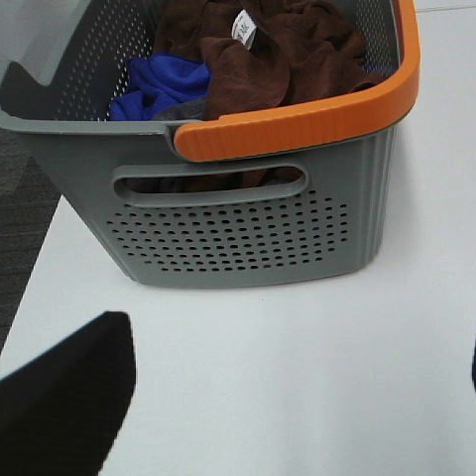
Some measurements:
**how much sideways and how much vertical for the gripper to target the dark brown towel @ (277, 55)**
Left by 1.9 cm and up by 5.1 cm.

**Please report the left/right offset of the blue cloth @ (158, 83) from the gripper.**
Left by 13.1 cm.

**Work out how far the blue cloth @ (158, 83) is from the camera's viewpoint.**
~46.3 cm.

